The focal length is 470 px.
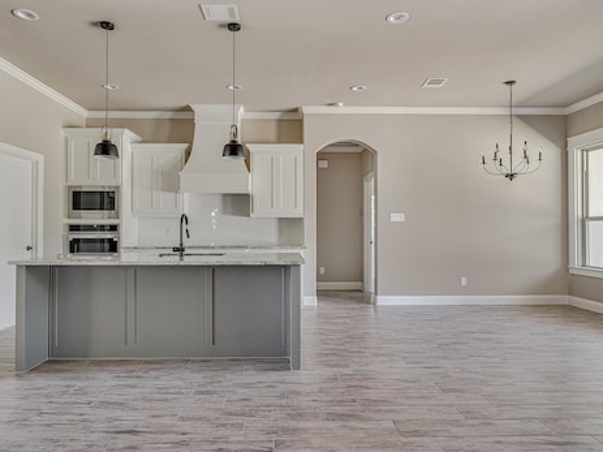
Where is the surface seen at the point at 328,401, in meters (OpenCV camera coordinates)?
(0.18, 1.15, 3.05)

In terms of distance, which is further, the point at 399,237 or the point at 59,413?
the point at 399,237

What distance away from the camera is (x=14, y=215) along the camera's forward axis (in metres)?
5.26

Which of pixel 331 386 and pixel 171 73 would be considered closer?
pixel 331 386

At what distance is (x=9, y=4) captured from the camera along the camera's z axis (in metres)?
3.57

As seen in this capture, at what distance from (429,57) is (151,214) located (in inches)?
168

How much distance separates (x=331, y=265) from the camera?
8.86 m

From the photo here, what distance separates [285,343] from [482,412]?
5.56ft

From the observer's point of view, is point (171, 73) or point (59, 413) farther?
point (171, 73)

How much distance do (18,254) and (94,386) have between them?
110 inches

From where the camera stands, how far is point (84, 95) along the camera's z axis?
20.2ft

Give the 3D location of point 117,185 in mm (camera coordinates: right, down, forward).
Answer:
(-2580, -567, 6457)

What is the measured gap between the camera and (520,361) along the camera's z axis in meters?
4.01

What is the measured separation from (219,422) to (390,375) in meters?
1.49

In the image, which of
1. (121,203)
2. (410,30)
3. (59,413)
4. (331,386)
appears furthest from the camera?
(121,203)

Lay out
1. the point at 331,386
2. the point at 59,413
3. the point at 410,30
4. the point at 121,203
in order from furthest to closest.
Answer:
the point at 121,203
the point at 410,30
the point at 331,386
the point at 59,413

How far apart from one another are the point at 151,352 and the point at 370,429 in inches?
84.6

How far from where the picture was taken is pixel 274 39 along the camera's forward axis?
14.1ft

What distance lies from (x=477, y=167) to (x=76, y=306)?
223 inches

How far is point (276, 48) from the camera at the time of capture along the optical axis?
4518 millimetres

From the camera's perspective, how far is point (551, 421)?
2777 mm

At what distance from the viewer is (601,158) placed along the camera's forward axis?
6472 mm

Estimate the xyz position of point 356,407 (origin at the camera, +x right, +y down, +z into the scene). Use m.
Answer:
(0.35, 1.15, 2.96)
